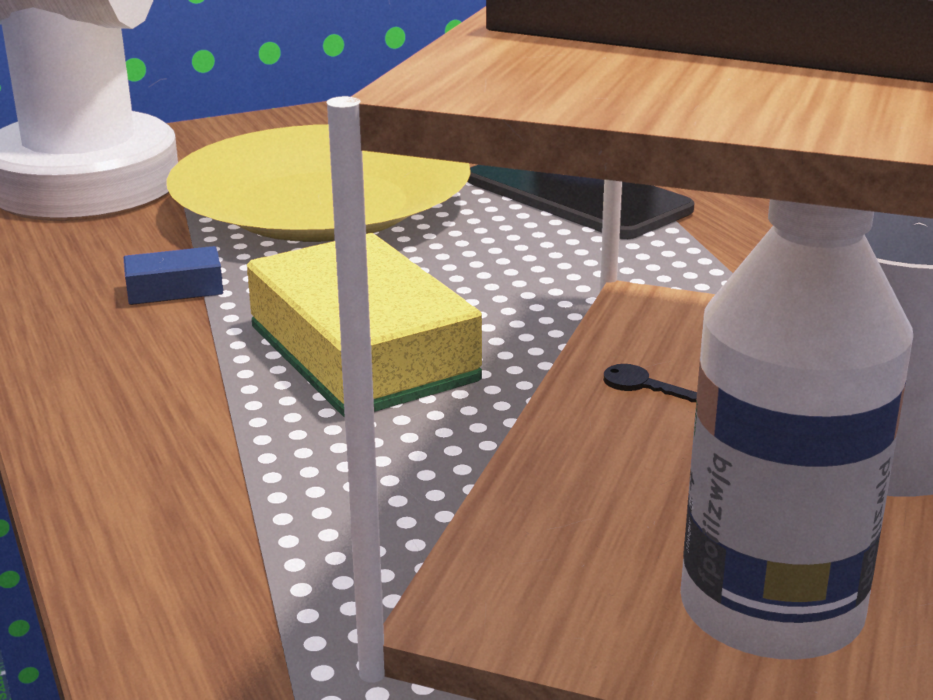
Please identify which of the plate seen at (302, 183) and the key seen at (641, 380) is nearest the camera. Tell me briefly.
The key is in front.

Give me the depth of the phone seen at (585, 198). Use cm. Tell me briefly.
It's roughly 80.9 centimetres from the lens.

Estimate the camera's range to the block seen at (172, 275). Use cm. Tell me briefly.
The block seen at (172, 275) sits about 69.8 centimetres away.

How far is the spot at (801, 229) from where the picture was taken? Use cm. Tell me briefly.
It's about 38.3 centimetres away.

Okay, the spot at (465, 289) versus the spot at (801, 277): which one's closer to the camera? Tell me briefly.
The spot at (801, 277), by the look of it.

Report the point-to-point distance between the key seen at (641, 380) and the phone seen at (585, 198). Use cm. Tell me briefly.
Approximately 24.2 centimetres.

